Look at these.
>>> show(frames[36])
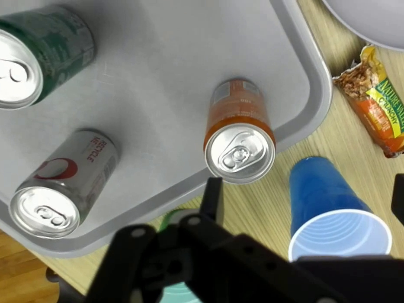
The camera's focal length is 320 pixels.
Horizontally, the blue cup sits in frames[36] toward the right.
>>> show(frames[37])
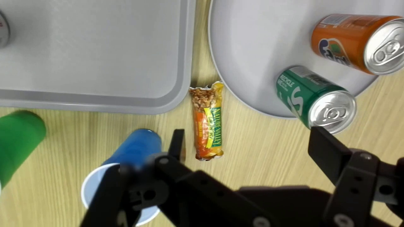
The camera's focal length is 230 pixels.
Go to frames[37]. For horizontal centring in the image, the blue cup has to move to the right.
